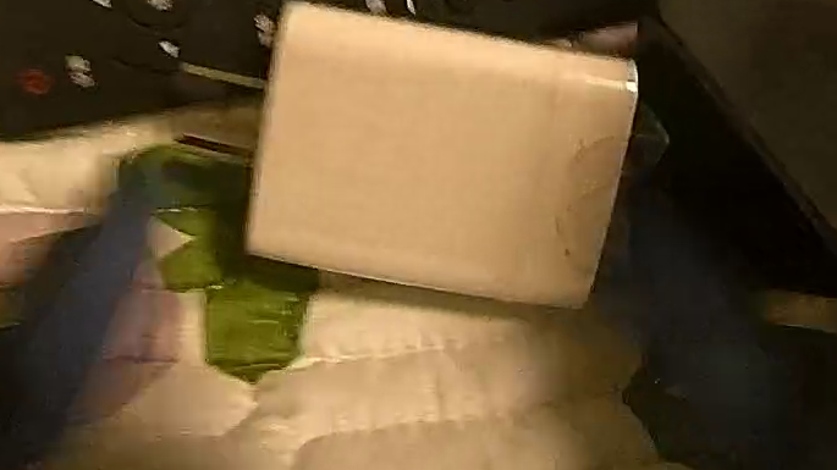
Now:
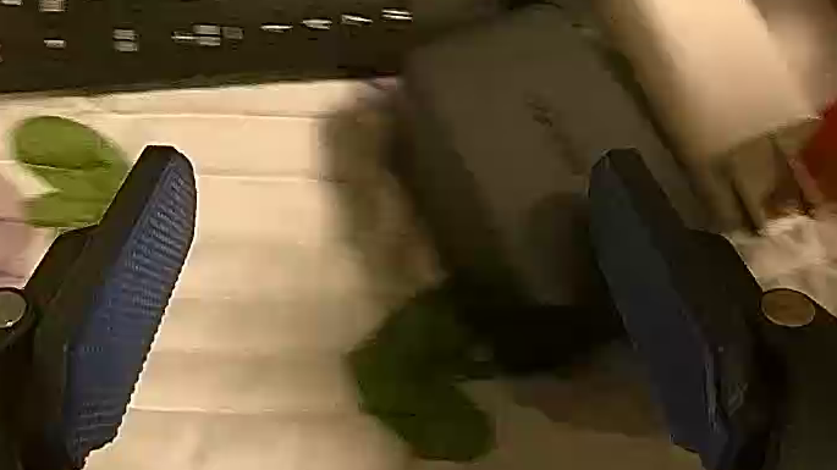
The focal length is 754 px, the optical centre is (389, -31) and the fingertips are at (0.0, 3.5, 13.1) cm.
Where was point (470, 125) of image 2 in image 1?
[749, 83]
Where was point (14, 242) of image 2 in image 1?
[155, 317]
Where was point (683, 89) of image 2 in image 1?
out of view
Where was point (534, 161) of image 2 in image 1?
out of view
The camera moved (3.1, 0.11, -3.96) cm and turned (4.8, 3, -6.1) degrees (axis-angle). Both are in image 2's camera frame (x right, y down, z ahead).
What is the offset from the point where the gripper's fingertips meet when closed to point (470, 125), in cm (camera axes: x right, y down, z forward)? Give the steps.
Match in image 1: (749, 83)
Lens distortion: too large to triangulate
Depth ≈ 13.9 cm
Right of the camera = (x - centre x) · depth / focal length = (470 - 389) · 13.9 / 754 = 1.5 cm
Down from the camera = (y - centre y) · depth / focal length = (125 - (-31)) · 13.9 / 754 = 2.9 cm
From the fingertips = (right, down, depth) - fingertips = (1.5, 2.9, 13.9) - (0.0, 3.5, 13.1) = (1.5, -0.6, 0.8) cm
Would the fingertips close on that exact spot? maybe
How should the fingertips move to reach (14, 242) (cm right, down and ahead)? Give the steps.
Match in image 1: (155, 317)
Lens distortion: too large to triangulate
Depth ≈ 13.9 cm
Right of the camera ≈ -8.0 cm
Down from the camera ≈ 5.8 cm
From the fingertips = (right, down, depth) - fingertips = (-8.0, 5.8, 13.9) - (0.0, 3.5, 13.1) = (-8.0, 2.3, 0.8) cm
Would the fingertips close on that exact spot? no
